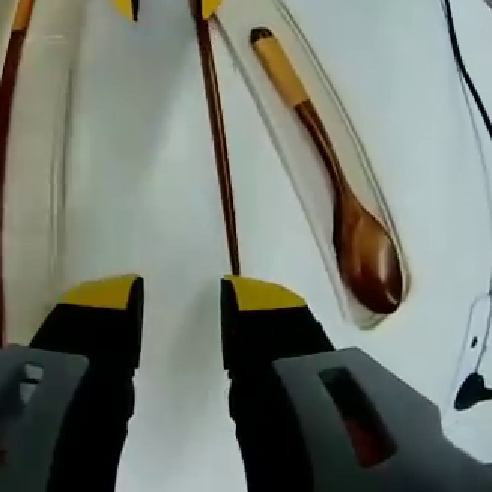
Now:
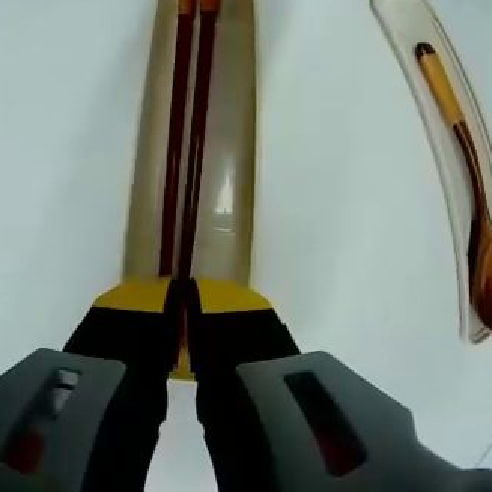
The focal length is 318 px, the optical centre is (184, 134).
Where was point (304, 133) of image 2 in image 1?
[116, 124]
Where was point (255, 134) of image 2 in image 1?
[67, 129]
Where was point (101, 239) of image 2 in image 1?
out of view
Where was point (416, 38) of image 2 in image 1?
[252, 23]
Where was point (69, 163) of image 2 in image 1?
out of view
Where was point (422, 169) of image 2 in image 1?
[254, 151]
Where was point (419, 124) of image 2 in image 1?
[250, 106]
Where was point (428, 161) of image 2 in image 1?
[262, 143]
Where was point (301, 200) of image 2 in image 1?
[113, 189]
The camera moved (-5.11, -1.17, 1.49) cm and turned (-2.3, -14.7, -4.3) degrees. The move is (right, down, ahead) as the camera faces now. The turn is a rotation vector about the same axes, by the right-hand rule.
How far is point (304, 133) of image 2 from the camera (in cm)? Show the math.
Match in image 1: (116, 124)
Lens distortion: too large to triangulate
Depth ≈ 14.7 cm
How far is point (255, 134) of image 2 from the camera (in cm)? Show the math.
Match in image 1: (67, 129)
Lens distortion: too large to triangulate
Depth ≈ 14.8 cm
